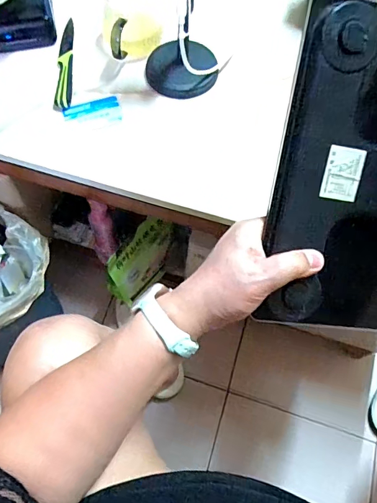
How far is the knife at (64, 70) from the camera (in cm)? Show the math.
Edges: (70, 18), (61, 111)
Actual span across the line of sight ~ 14.5 cm
Span in the image = sqrt((70 - 61)**2 + (111 - 18)**2) = 93 px
Focal length ~ 410 px
Depth = focal length * actual span / span in the image = 410 * 14.5 / 93 = 63.9 cm
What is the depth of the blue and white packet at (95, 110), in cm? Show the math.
Edges: (64, 120), (121, 107)
Actual span across the line of sight ~ 8.6 cm
Span in the image = sqrt((121 - 64)**2 + (120 - 107)**2) = 58 px
Depth = focal length * actual span / span in the image = 410 * 8.6 / 58 = 60.8 cm
